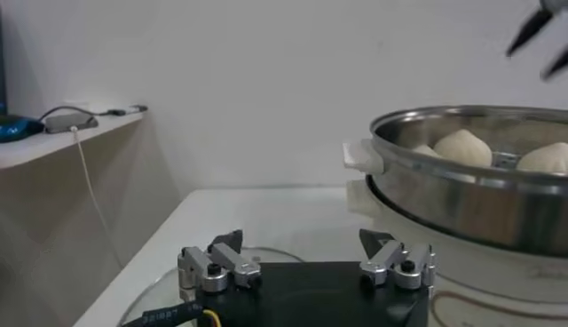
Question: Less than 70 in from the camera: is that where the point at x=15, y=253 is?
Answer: Yes.

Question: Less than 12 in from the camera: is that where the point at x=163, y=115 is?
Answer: No.

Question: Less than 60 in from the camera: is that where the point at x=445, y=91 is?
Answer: Yes.

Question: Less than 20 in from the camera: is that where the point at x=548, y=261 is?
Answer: Yes.

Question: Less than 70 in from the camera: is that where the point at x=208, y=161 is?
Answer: Yes.

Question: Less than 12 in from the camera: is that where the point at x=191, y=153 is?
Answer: No.

